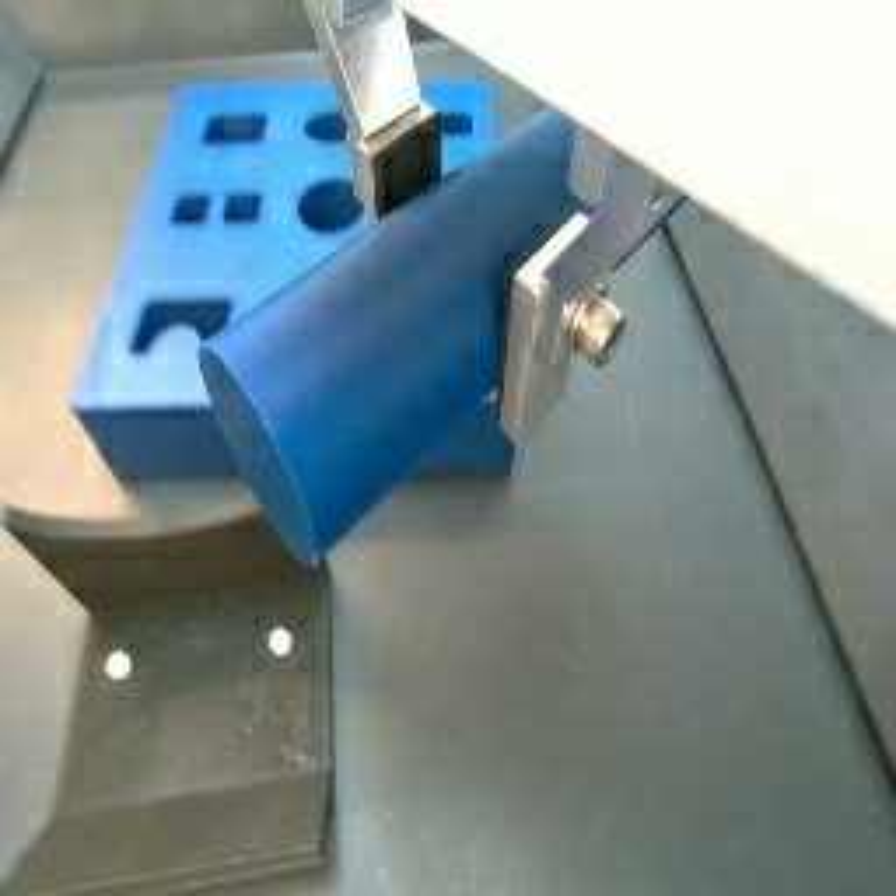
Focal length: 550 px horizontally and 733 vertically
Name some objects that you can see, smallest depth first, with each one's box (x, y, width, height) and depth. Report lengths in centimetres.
gray curved bracket: [0, 508, 332, 388], 24.2 cm
blue block with holes: [70, 80, 444, 400], 34.7 cm

